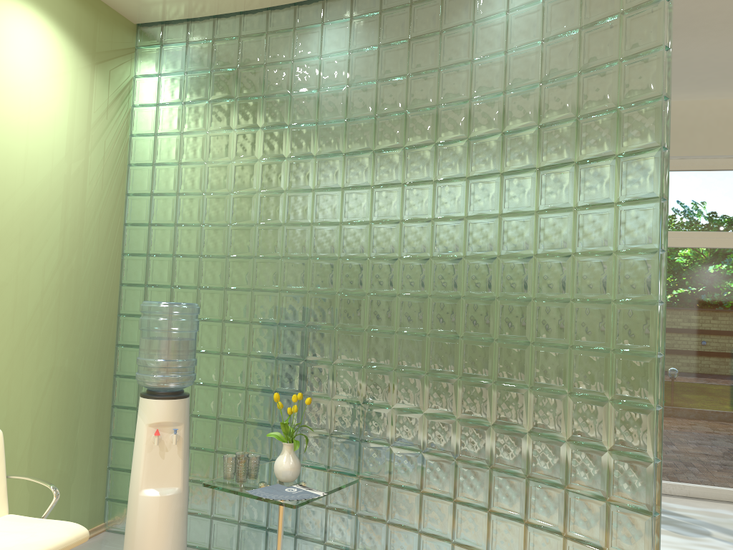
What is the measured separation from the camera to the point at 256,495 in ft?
9.87

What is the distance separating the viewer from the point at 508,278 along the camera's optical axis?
9.80 feet

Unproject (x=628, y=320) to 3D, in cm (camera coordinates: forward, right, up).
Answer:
(252, 104, -18)

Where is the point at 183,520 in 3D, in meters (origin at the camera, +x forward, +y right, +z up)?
(3.28, -0.95, -1.27)

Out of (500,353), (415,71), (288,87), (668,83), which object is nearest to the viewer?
(668,83)

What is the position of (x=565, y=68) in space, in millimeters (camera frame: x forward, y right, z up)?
(2843, 890, 925)

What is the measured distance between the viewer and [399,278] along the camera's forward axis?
11.1ft

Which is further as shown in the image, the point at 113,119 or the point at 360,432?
the point at 113,119

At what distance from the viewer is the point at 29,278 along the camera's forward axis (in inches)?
137

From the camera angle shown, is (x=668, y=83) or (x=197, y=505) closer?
(x=668, y=83)

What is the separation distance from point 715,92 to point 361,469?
4447mm

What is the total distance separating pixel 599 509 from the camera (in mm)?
2569

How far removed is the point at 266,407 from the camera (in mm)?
3773

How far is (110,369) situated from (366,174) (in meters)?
2.12

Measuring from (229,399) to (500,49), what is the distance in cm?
251

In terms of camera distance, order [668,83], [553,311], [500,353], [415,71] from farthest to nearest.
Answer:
[415,71] > [500,353] > [553,311] > [668,83]

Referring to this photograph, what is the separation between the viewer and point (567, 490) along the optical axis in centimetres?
269

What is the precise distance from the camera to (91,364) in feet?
13.0

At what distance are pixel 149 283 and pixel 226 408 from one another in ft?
3.19

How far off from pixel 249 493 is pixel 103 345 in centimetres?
164

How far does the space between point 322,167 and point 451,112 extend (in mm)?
847

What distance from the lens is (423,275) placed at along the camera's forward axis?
10.9ft

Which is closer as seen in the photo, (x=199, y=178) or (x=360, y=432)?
(x=360, y=432)
